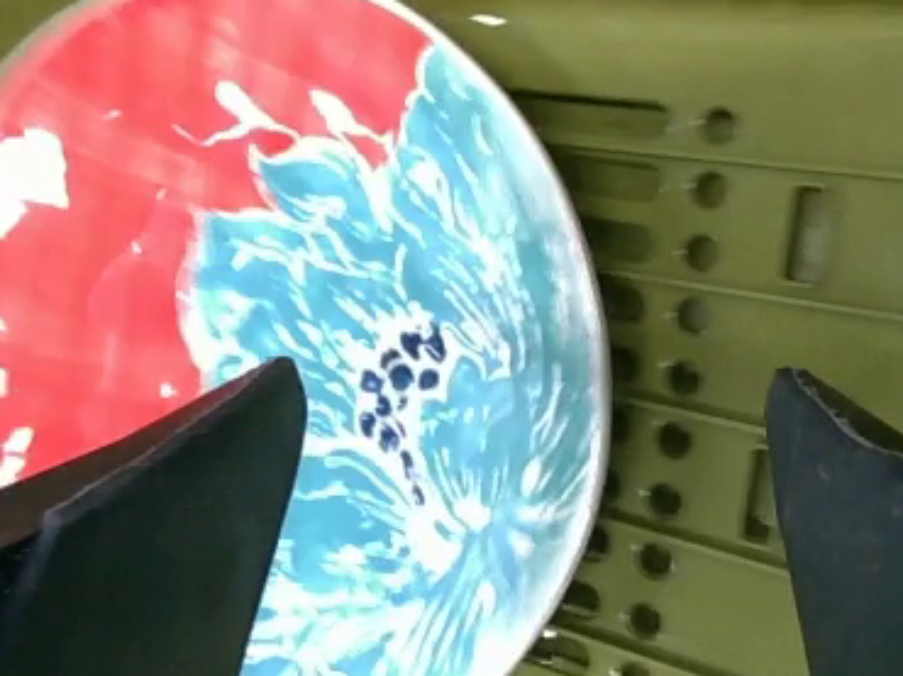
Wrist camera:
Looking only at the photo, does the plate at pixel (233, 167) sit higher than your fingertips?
Yes.
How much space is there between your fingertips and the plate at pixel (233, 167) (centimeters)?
About 15.2 centimeters.
